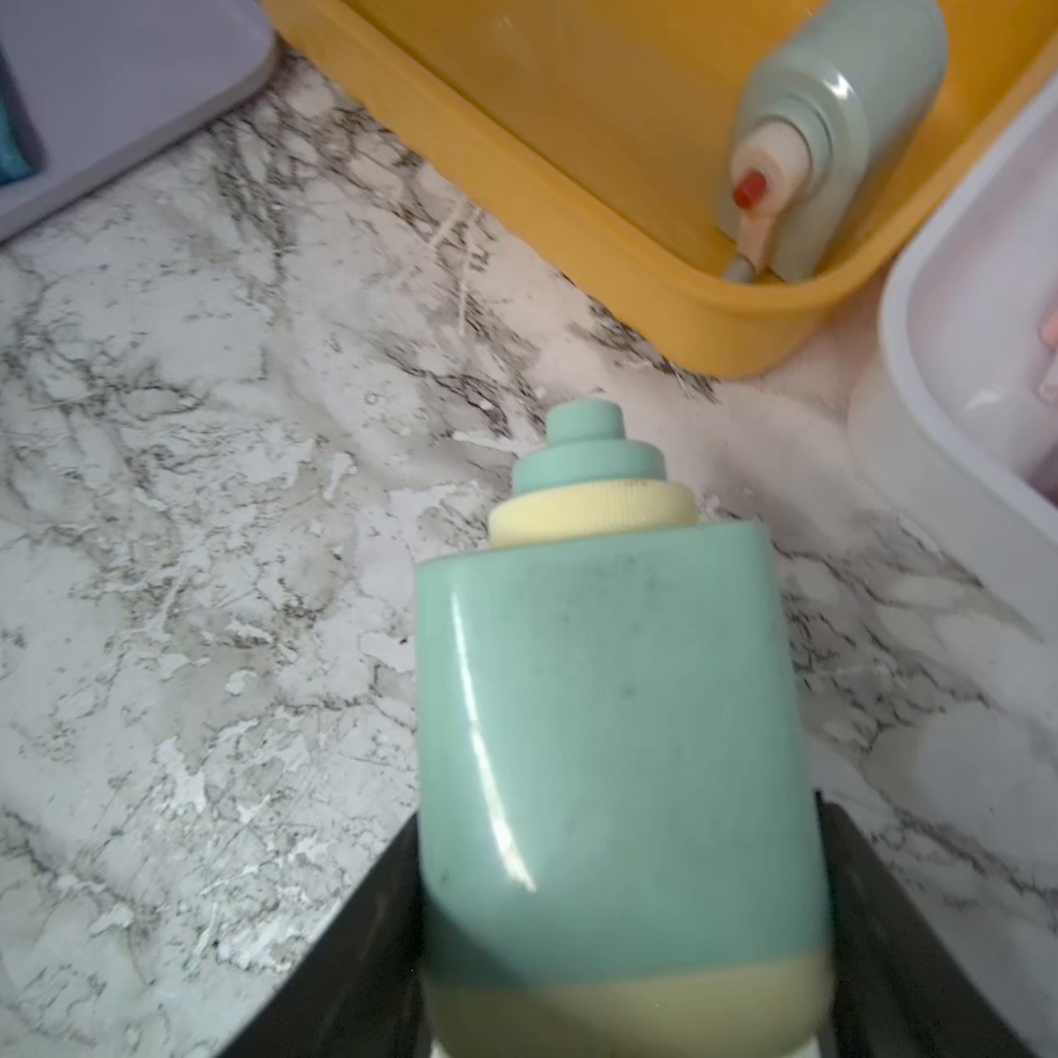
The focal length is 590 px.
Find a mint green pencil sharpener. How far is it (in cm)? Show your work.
Location: (599, 689)
Edge pixels: (417, 734), (800, 725)
Size in the image = sqrt((800 - 417)**2 + (734 - 725)**2) = 383 px
Real size ~ 5.1 cm
Depth = focal length * real size / size in the image = 590 * 5.1 / 383 = 7.9 cm
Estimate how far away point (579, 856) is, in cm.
7.0
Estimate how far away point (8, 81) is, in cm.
29.8
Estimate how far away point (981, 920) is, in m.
0.198
